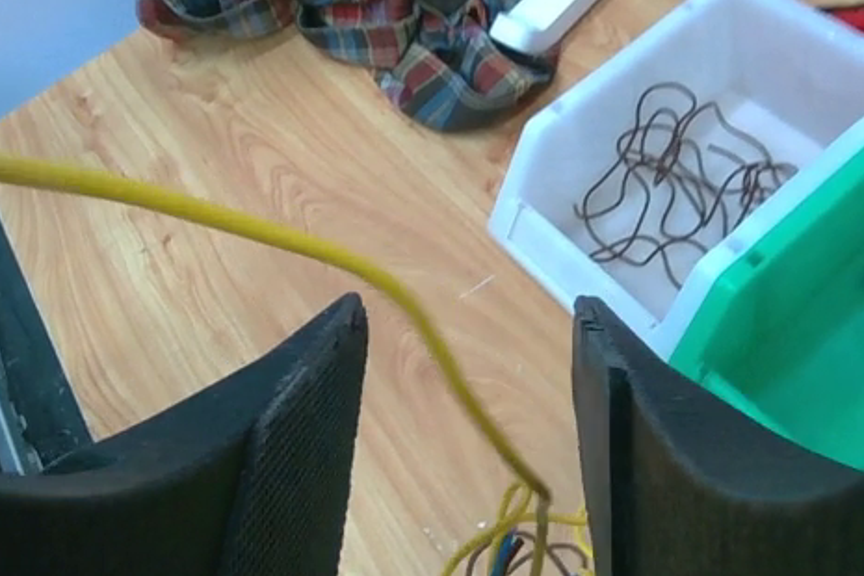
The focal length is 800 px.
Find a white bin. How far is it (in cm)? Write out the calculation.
Location: (809, 84)
Edges: (548, 291), (817, 11)
Size in the image = √((817 − 548)² + (291 − 11)²) = 388 px
Real size ≈ 18.5 cm
Depth = focal length × real size / size in the image = 800 × 18.5 / 388 = 38.1 cm
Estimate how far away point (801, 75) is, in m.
0.41
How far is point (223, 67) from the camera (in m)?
0.58
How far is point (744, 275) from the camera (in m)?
0.31
